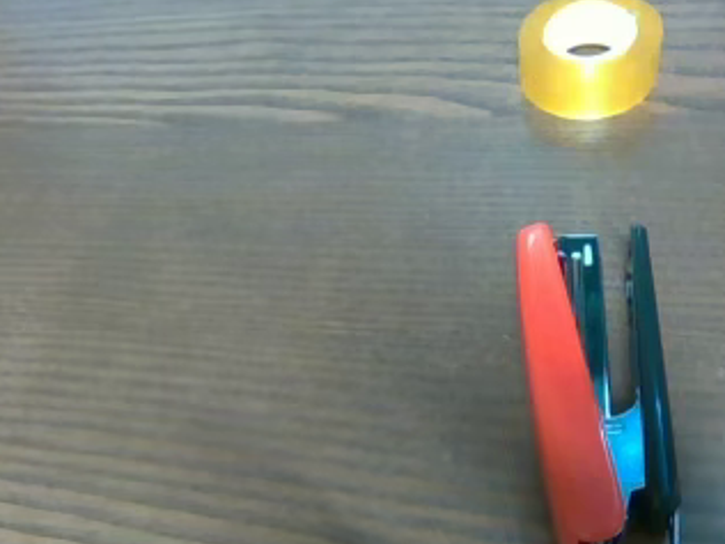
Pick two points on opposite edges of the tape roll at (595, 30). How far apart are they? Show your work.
Physical size ≈ 4.9 cm
Edge pixels: (521, 53), (659, 53)
Size in pixels = 659 − 521 = 138 px
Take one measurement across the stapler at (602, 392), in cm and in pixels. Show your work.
Physical size ≈ 3.6 cm
Edge pixels: (532, 401), (667, 385)
Size in pixels = √((667 − 532)² + (401 − 385)²) = 136 px
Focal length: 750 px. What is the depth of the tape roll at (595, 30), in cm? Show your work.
Distance = focal length × physical size ÷ size in pixels = 750 × 4.9 ÷ 138 = 26.6 cm
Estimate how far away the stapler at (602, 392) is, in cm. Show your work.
Distance = focal length × physical size ÷ size in pixels = 750 × 3.6 ÷ 136 = 19.9 cm
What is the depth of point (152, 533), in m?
0.210
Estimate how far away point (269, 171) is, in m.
0.285
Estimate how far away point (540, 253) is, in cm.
21.5
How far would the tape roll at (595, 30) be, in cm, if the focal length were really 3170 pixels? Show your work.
Distance = focal length × physical size ÷ size in pixels = 3170 × 4.9 ÷ 138 = 112.6 cm
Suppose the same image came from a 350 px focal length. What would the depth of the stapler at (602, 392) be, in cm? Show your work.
Distance = focal length × physical size ÷ size in pixels = 350 × 3.6 ÷ 136 = 9.3 cm
